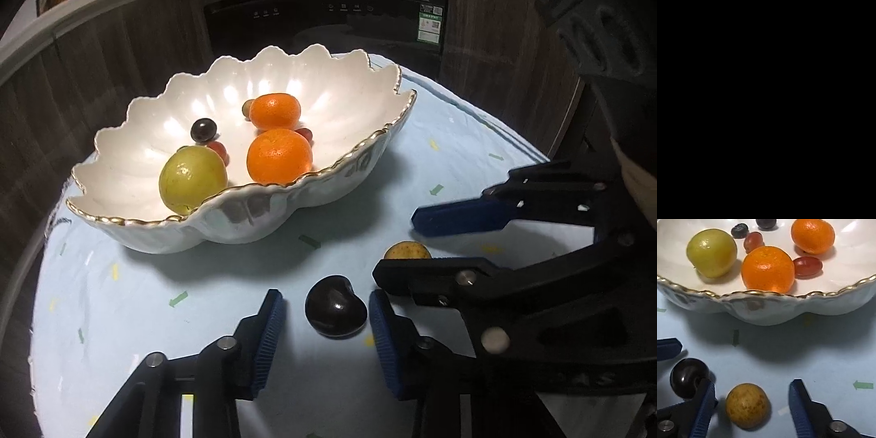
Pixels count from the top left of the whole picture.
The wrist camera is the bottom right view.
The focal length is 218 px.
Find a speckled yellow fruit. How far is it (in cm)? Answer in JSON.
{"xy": [748, 405], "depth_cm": 11.5}
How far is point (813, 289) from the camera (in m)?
0.179
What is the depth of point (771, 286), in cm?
16.5
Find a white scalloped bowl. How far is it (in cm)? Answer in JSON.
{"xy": [853, 298], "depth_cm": 10.8}
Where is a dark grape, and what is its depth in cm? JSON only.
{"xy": [766, 219], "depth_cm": 24.3}
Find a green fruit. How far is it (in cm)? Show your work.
Position in the image: (711, 253)
Edge pixels: (693, 266), (733, 238)
Size in the image = sqrt((733 - 693)**2 + (266 - 238)**2) = 49 px
Real size ~ 4.4 cm
Depth = focal length * real size / size in the image = 218 * 4.4 / 49 = 19.6 cm
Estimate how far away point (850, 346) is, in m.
0.149
